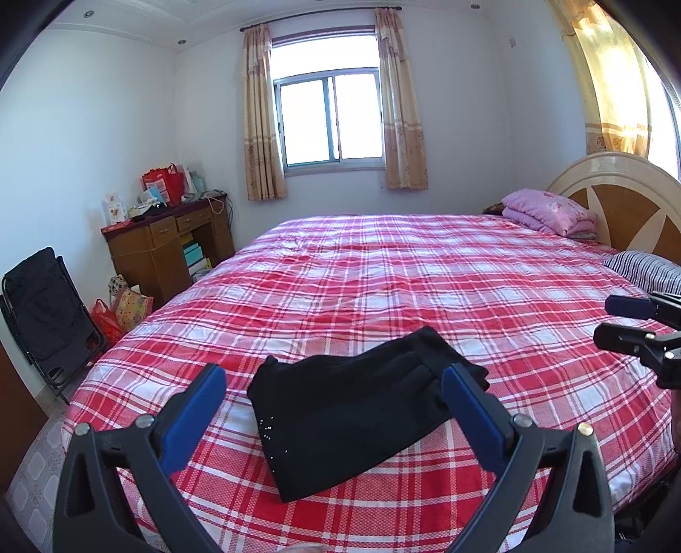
**What's the z-distance of pixel column 323, row 70 from the camera?**
1.77 metres

**Which one's nearer, pixel column 367, row 203 or pixel column 145, row 292?**
pixel column 145, row 292

**Which is closer to where the photo was taken from, pixel column 430, row 182 or pixel column 267, row 407?**
pixel column 267, row 407

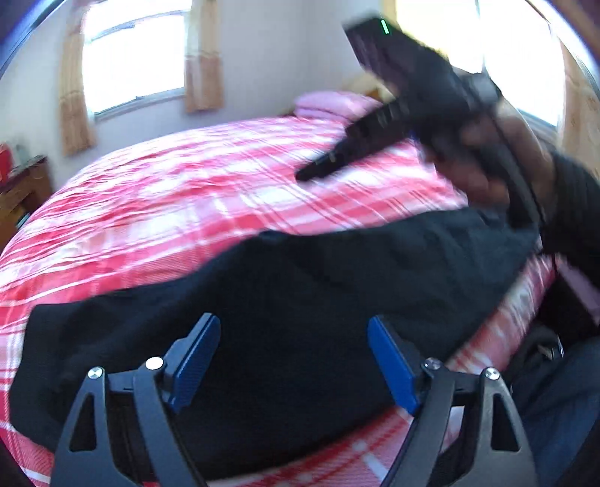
**What's the z-distance of pixel column 329, row 229 from the camera?**
0.25 metres

**Which one's nearer, pixel column 297, row 418 or pixel column 281, row 153?**
pixel column 297, row 418

**Which is closer to where the photo was taken from, pixel column 436, row 350 or pixel column 225, row 402?**
pixel column 225, row 402

